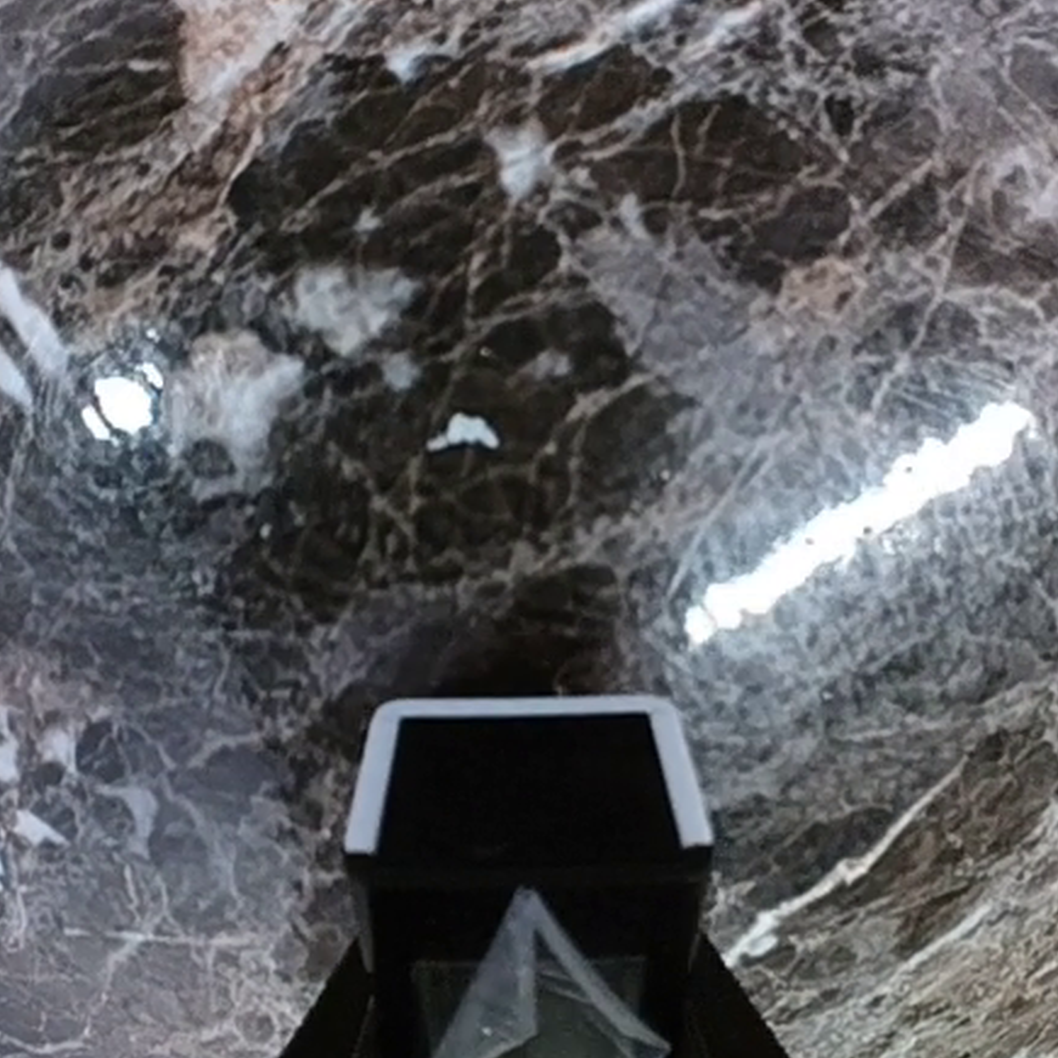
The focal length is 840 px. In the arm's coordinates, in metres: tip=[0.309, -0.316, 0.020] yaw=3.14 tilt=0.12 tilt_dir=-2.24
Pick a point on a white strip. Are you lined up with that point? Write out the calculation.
White strip: at (687, 798)
Spot straight below the gripper: (527, 912)
Offset right in the image ~ 0.012 m
Offset up in the image ~ 0.036 m
Image right, in the arm's axes = (cos(yaw), sin(yaw)) = (cos(3.14), sin(3.14)) = (-1.000, 0.002)
Image up, in the arm's axes = (-sin(yaw), cos(yaw)) = (-0.002, -1.000)
Move = offset right * image right + offset up * image up = 0.012 * (-1.000, 0.002) + 0.036 * (-0.002, -1.000) = (-0.012, -0.036) m
Goal = tip + move = (0.309, -0.316) + (-0.012, -0.036) = (0.297, -0.352) m
Length of the move = sqrt((-0.012)**2 + (-0.036)**2) = 0.038 m
Lined up (within 0.02 m)? 0.038 >= 0.02, so no
